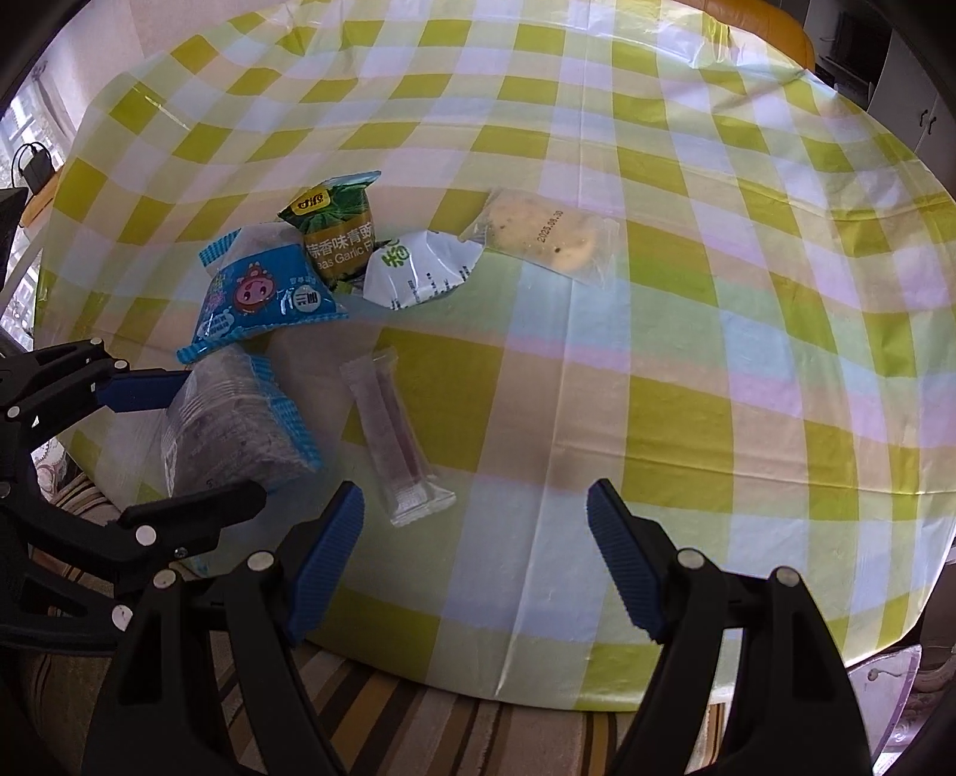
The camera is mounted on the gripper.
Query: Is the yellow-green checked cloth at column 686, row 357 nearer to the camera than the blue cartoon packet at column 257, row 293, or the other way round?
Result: the blue cartoon packet
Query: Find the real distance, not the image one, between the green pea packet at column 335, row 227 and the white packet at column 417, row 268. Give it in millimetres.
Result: approx. 55 millimetres
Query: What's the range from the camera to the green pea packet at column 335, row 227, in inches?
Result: approx. 6.0 inches
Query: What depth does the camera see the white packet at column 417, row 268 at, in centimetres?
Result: approx. 13.6 centimetres
